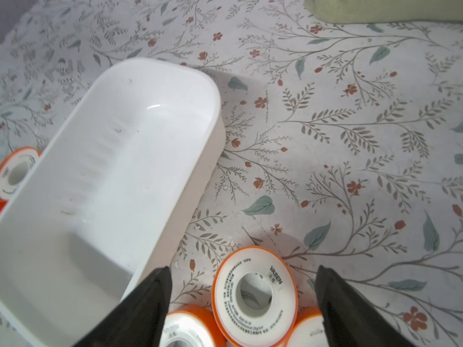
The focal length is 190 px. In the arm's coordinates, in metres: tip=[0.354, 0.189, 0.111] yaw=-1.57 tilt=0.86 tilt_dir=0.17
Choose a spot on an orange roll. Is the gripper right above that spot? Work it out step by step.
Orange roll: at (254, 295)
Going straight down, the gripper lands at: (261, 268)
Offset right in the picture ≈ -0.010 m
Offset up in the picture ≈ -0.024 m
Picture right, in the arm's axes = (cos(yaw), sin(yaw)) = (cos(-1.57), sin(-1.57)) = (0.001, -1.000)
Picture up, in the arm's axes = (-sin(yaw), cos(yaw)) = (1.000, 0.001)
Move = offset right × picture right + offset up × picture up = -0.010 × (0.001, -1.000) + (-0.024) × (1.000, 0.001) = (-0.024, 0.010) m
Goal = tip + move = (0.354, 0.189) + (-0.024, 0.010) = (0.330, 0.199) m
Distance to move = √((-0.024)² + 0.010²) = 0.026 m
Lined up (within 0.02 m)? 0.026 ≥ 0.02, so no
